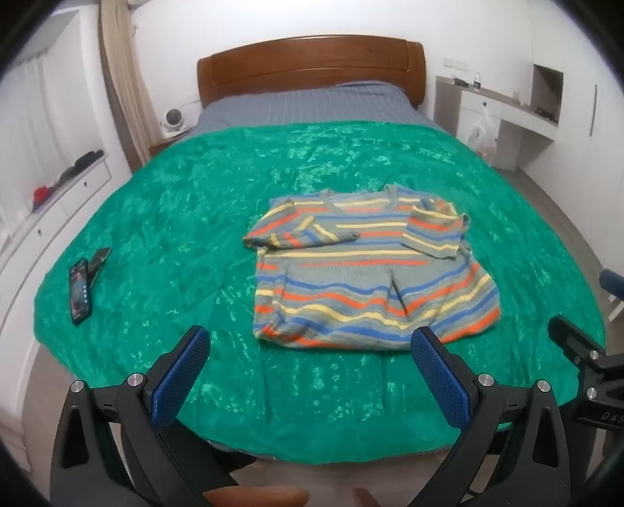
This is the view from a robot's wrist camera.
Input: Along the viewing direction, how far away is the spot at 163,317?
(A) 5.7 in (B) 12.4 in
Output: B
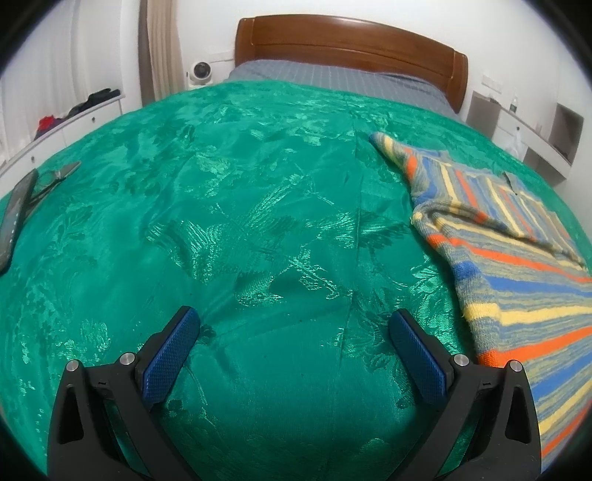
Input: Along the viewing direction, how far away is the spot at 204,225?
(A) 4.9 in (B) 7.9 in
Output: A
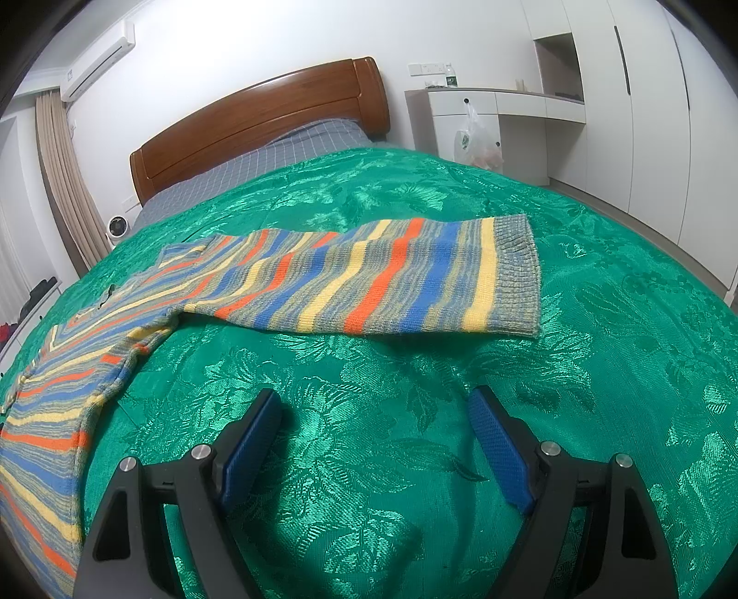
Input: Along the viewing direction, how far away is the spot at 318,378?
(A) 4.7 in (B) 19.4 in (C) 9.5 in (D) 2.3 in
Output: A
